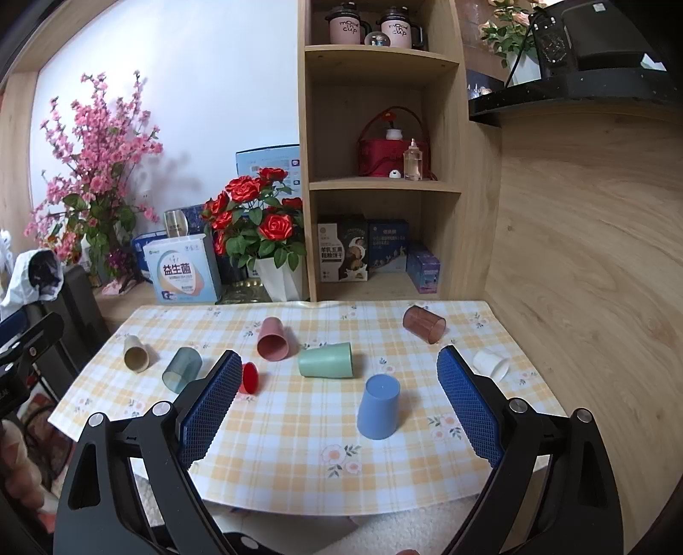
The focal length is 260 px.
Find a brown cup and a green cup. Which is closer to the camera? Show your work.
Brown cup: at (424, 325), depth: about 59.3 cm
Green cup: at (327, 361), depth: about 48.9 cm
Depths: 48.9 < 59.3
Closer: green cup
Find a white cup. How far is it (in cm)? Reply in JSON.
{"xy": [491, 364], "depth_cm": 44.7}
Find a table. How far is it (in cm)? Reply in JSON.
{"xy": [504, 329], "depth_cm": 62.1}
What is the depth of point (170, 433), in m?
0.061
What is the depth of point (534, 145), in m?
0.417
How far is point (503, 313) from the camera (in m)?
0.635
